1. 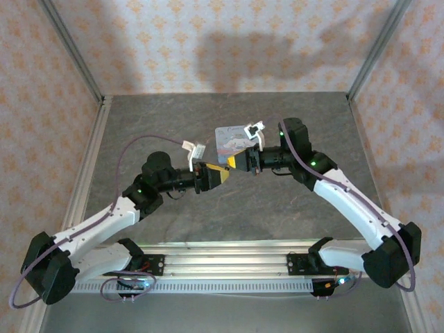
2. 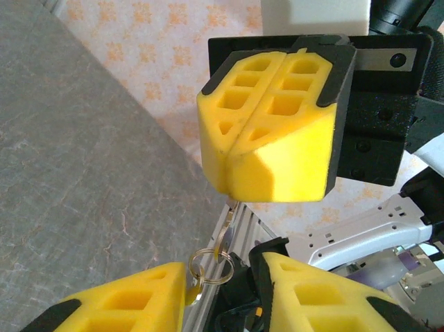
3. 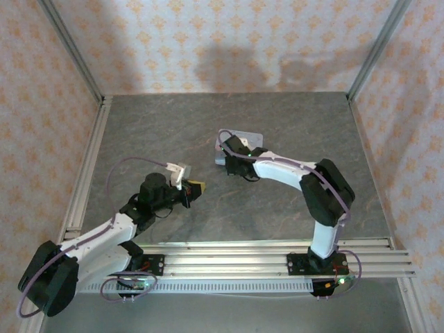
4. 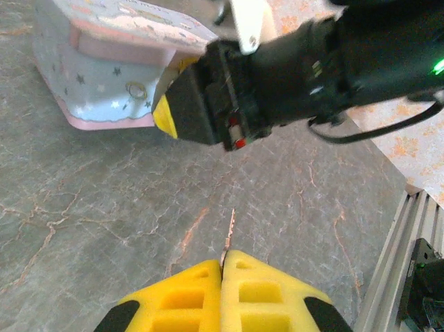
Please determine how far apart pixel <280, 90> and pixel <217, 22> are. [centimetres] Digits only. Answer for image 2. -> 62.5
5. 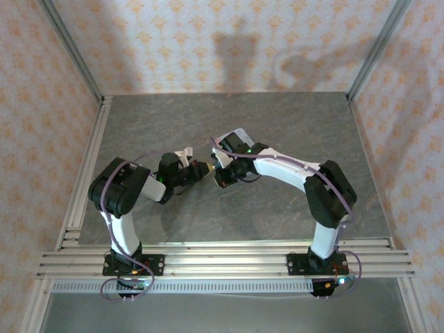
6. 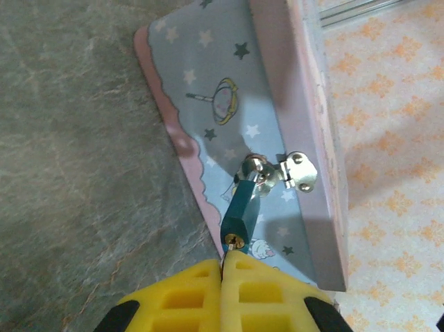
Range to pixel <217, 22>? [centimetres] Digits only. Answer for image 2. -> 63.4
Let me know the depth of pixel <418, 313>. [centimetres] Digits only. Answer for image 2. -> 118.0
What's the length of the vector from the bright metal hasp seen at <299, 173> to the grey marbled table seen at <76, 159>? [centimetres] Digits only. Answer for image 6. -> 9.0
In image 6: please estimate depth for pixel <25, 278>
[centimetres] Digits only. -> 7.9
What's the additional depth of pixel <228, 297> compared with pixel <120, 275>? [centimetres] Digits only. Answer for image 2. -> 9.1
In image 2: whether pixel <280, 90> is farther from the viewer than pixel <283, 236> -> No.
